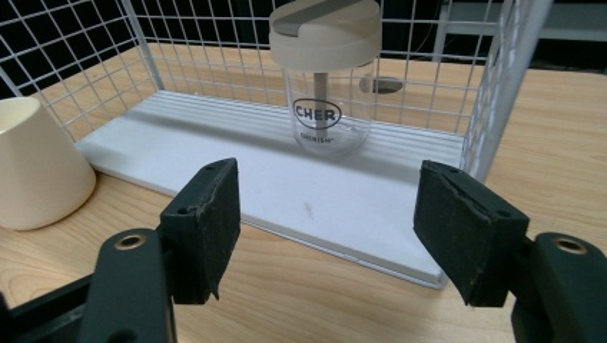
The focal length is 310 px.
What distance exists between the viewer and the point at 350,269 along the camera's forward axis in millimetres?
211

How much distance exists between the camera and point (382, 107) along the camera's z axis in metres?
0.36

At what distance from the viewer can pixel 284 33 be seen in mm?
211

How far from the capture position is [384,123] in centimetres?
30.7

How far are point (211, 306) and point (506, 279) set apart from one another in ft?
0.58

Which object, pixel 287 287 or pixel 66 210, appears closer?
pixel 287 287

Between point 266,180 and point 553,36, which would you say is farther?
point 553,36

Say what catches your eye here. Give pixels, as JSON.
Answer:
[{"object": "glass jar", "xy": [328, 79]}]

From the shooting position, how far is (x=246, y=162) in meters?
0.29

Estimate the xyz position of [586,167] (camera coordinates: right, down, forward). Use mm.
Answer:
(237, -3, 258)

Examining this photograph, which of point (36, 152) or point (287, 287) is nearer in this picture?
point (287, 287)

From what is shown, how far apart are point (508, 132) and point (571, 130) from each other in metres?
0.06

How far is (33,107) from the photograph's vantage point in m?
0.25

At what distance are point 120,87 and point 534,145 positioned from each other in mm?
560

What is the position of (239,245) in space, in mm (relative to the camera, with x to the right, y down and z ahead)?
(-48, 56, 237)

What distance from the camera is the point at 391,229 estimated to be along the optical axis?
212 millimetres

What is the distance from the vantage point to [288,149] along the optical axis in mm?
293

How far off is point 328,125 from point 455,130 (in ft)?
0.49
